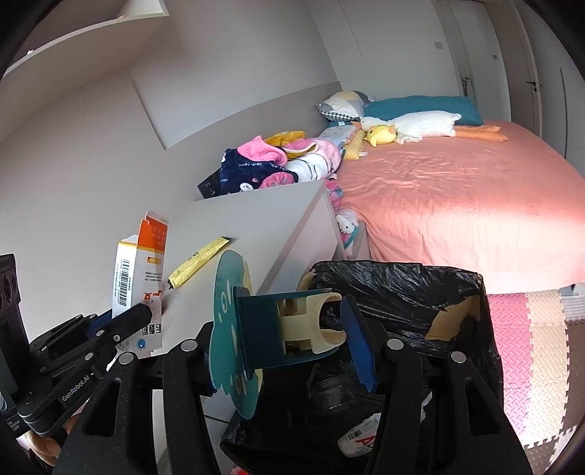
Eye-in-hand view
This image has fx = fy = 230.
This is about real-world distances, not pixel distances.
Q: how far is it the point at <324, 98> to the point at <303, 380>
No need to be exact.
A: 2214 mm
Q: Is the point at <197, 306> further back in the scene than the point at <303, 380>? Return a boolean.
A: false
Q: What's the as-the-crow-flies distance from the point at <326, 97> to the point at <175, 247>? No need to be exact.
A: 2076 mm
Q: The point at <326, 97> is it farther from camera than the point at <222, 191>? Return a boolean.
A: true
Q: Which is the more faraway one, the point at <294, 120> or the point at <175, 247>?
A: the point at <294, 120>
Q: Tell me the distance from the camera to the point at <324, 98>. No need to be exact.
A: 1806 mm
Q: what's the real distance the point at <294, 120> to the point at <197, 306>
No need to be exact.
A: 1389 mm
